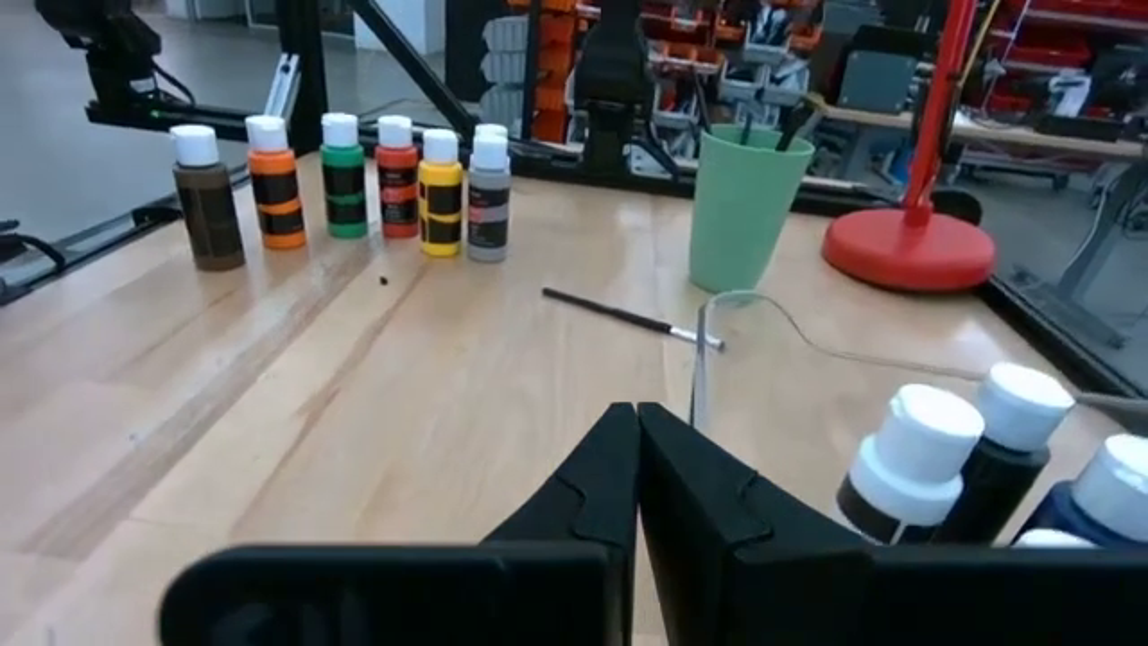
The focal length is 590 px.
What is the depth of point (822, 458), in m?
0.33
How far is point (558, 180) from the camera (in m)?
0.71
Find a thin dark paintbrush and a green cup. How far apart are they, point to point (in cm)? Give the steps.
Thin dark paintbrush: pixel (610, 309), depth ~ 43.9 cm
Green cup: pixel (754, 205), depth ~ 44.1 cm
Difference in the image plane ~ 13.4 cm
Depth difference = 44.1 - 43.9 = 0.2 cm
Distance = sqrt(difference in the image plane**2 + depth difference**2) = sqrt(13.4**2 + 0.2**2) = 13.4 cm
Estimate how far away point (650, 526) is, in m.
0.09
